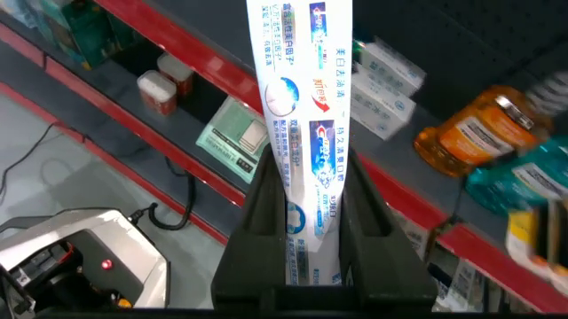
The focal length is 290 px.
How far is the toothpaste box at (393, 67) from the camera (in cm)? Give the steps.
Physical span ~ 8.9 cm
Edges: (365, 48), (420, 86)
Span in pixels = sqrt((420 - 365)**2 + (86 - 48)**2) = 67 px
Depth = focal length * physical span / span in pixels = 290 * 8.9 / 67 = 38.5 cm
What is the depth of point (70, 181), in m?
1.108
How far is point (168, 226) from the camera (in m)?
1.130
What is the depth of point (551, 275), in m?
0.364
